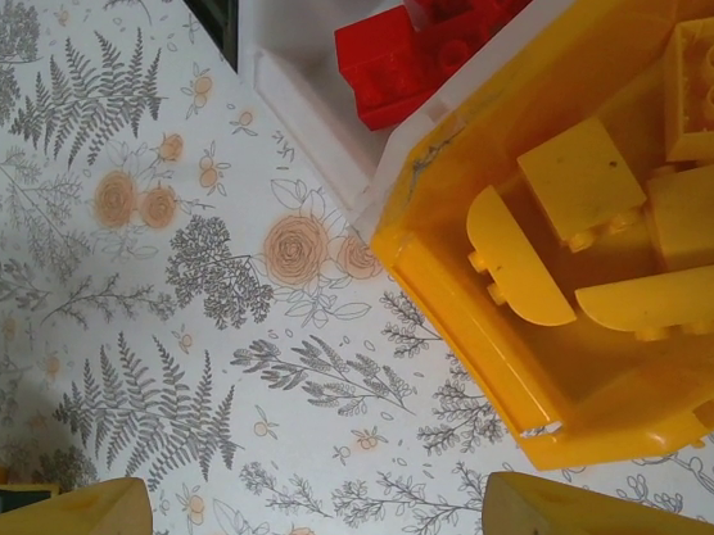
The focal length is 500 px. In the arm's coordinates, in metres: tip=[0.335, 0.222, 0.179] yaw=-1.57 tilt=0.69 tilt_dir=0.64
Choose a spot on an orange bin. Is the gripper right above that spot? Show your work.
Orange bin: at (461, 322)
Spot straight below the gripper: (464, 411)
Gap right in the picture: about 0.007 m
Gap up in the picture: about 0.039 m
Picture right, in the arm's axes = (cos(yaw), sin(yaw)) = (cos(-1.57), sin(-1.57)) = (0.001, -1.000)
Picture up, in the arm's axes = (-sin(yaw), cos(yaw)) = (1.000, 0.001)
Move = gap right * picture right + gap up * picture up = 0.007 * (0.001, -1.000) + 0.039 * (1.000, 0.001) = (0.039, -0.007) m
Goal = tip + move = (0.335, 0.222) + (0.039, -0.007) = (0.374, 0.215) m
Distance to move = sqrt(0.039^2 + (-0.007)^2) = 0.040 m
Lined up (within 0.02 m)? 0.040 >= 0.02, so no
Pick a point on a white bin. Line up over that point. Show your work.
White bin: at (307, 116)
Spot straight below the gripper: (464, 411)
Gap right in the picture: about -0.057 m
Gap up in the picture: about 0.139 m
Picture right, in the arm's axes = (cos(yaw), sin(yaw)) = (cos(-1.57), sin(-1.57)) = (0.001, -1.000)
Picture up, in the arm's axes = (-sin(yaw), cos(yaw)) = (1.000, 0.001)
Move = gap right * picture right + gap up * picture up = -0.057 * (0.001, -1.000) + 0.139 * (1.000, 0.001) = (0.139, 0.057) m
Goal = tip + move = (0.335, 0.222) + (0.139, 0.057) = (0.474, 0.279) m
Distance to move = sqrt(0.139^2 + 0.057^2) = 0.150 m
Lined up already (within 0.02 m)? 0.150 >= 0.02, so no
